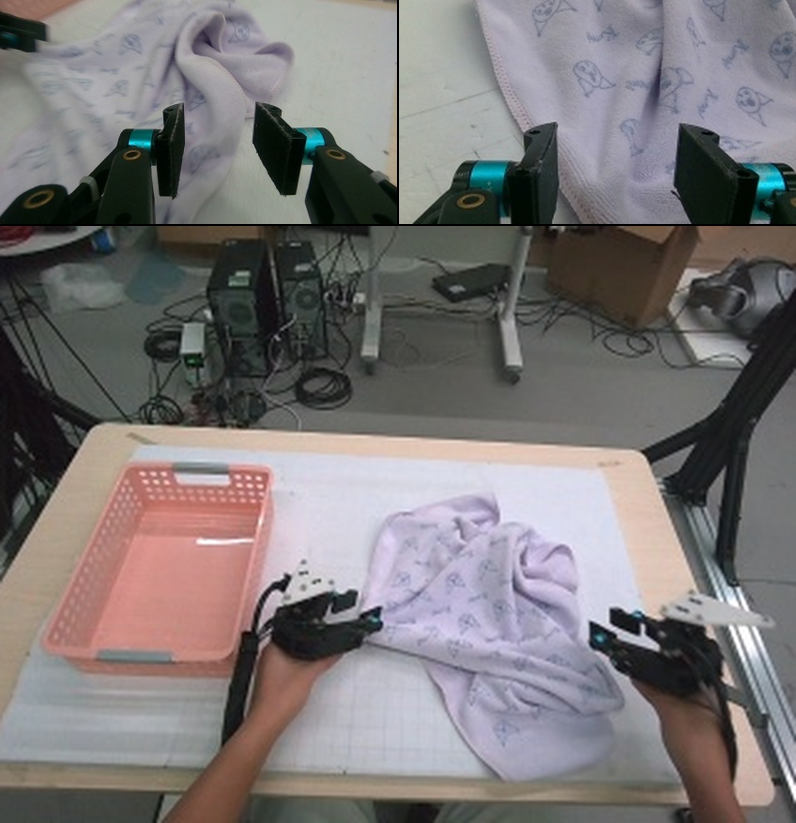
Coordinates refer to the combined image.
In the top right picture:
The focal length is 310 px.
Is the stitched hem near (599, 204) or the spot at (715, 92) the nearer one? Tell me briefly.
The stitched hem near (599, 204) is the nearer one.
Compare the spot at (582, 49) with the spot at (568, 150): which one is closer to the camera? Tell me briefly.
Pretty sure it's the spot at (568, 150).
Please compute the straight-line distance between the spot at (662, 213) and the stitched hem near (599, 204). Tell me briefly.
Straight line: 24 mm.
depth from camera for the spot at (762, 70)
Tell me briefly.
Approximately 212 mm.
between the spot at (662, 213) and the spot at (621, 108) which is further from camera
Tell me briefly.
The spot at (621, 108) is more distant.
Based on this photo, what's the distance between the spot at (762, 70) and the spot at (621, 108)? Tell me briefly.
115 mm
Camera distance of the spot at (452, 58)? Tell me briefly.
The spot at (452, 58) sits about 169 mm away.
